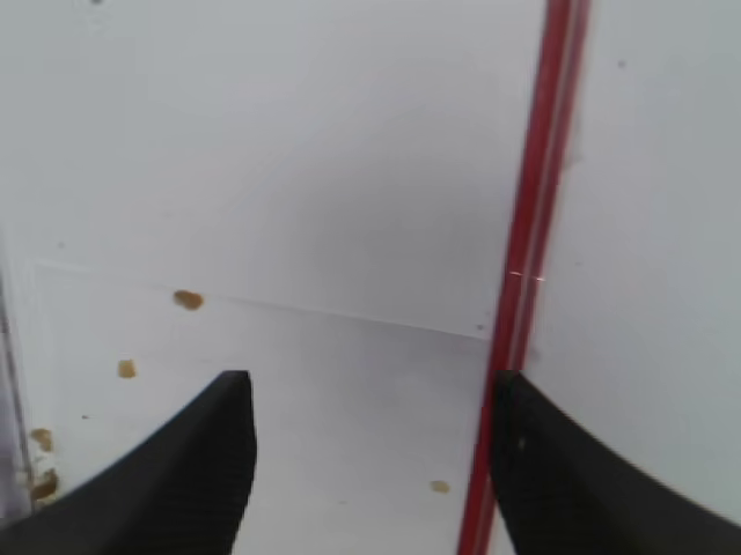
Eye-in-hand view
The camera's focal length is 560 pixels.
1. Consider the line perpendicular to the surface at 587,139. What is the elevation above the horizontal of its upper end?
roughly 90 degrees
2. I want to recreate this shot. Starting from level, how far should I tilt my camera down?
roughly 68 degrees
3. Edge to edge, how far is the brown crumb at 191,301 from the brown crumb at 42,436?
roughly 2.8 inches
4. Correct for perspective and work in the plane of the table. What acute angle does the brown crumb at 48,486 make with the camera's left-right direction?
roughly 46 degrees
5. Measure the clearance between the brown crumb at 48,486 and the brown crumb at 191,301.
roughly 3.4 inches
